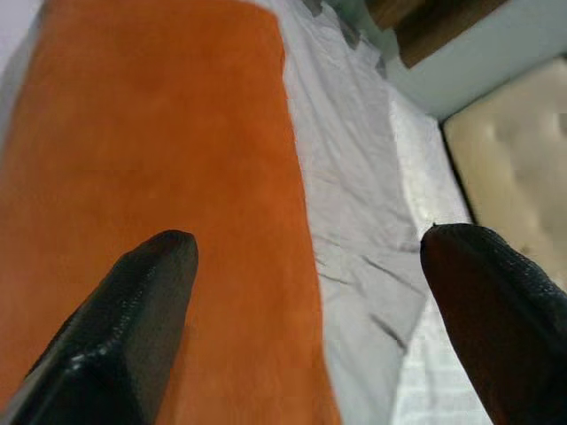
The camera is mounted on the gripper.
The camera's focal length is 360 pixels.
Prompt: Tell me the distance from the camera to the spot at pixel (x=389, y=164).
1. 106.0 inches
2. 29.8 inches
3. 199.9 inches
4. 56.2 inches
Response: 2

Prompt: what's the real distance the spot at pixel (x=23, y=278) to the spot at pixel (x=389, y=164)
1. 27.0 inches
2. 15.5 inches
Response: 1

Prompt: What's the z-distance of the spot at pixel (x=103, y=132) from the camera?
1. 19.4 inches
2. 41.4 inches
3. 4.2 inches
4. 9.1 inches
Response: 4

